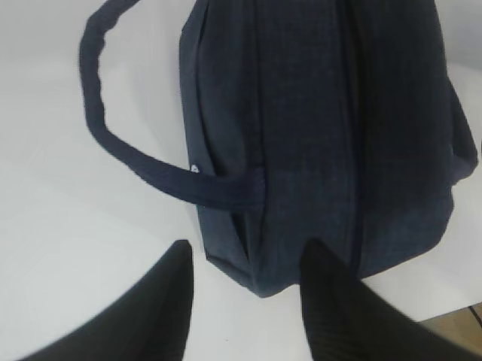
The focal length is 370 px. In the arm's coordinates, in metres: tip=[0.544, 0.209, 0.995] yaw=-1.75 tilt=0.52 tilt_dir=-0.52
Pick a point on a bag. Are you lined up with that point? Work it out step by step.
Bag: pixel (328, 131)
Where the gripper would land: (196, 229)
Offset right in the picture ≈ 0.053 m
Offset up in the picture ≈ 0.059 m
Picture right, in the arm's axes = (cos(yaw), sin(yaw)) = (cos(-1.75), sin(-1.75)) = (-0.178, -0.984)
Picture up, in the arm's axes = (-sin(yaw), cos(yaw)) = (0.984, -0.178)
Move = offset right * picture right + offset up * picture up = 0.053 * (-0.178, -0.984) + 0.059 * (0.984, -0.178) = (0.049, -0.063) m
Goal = tip + move = (0.544, 0.209) + (0.049, -0.063) = (0.593, 0.146) m
Length of the move = sqrt(0.049^2 + (-0.063)^2) = 0.080 m
Lined up (within 0.02 m)? 0.080 >= 0.02, so no
